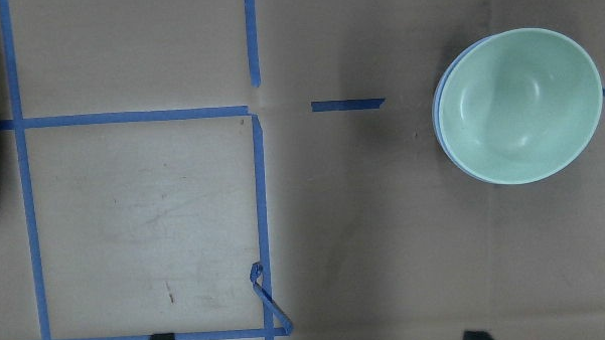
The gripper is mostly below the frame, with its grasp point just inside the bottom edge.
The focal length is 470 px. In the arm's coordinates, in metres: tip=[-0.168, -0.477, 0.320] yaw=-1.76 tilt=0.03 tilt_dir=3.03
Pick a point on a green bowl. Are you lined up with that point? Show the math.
Green bowl: at (518, 102)
Spot straight below the gripper: (297, 182)
Offset right in the image: about 0.221 m
Offset up in the image: about 0.080 m
Image right, in the arm's axes = (cos(yaw), sin(yaw)) = (cos(-1.76), sin(-1.76)) = (-0.188, -0.982)
Image up, in the arm's axes = (-sin(yaw), cos(yaw)) = (0.982, -0.188)
Move = offset right * image right + offset up * image up = 0.221 * (-0.188, -0.982) + 0.080 * (0.982, -0.188) = (0.037, -0.232) m
New position = tip + move = (-0.168, -0.477) + (0.037, -0.232) = (-0.131, -0.709) m
Length of the move = sqrt(0.037^2 + (-0.232)^2) = 0.235 m
Lined up (within 0.02 m)? 0.235 >= 0.02, so no
